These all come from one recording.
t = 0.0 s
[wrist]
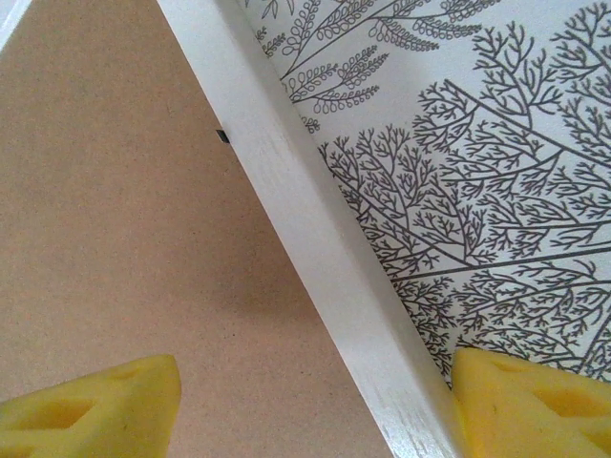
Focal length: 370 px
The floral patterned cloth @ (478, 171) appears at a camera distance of 8.6 cm.
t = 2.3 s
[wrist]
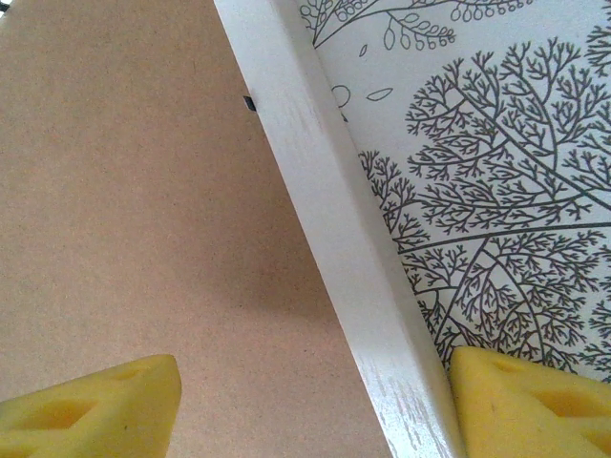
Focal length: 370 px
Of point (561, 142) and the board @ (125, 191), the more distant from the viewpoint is the board @ (125, 191).
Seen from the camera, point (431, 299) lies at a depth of 9.4 cm.
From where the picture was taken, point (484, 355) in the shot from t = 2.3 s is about 8.5 cm away.
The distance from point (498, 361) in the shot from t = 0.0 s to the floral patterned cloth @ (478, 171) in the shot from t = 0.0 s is 4.3 cm.
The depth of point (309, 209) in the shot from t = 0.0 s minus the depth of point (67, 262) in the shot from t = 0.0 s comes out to -6.7 cm.
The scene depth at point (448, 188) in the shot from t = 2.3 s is 8.9 cm.
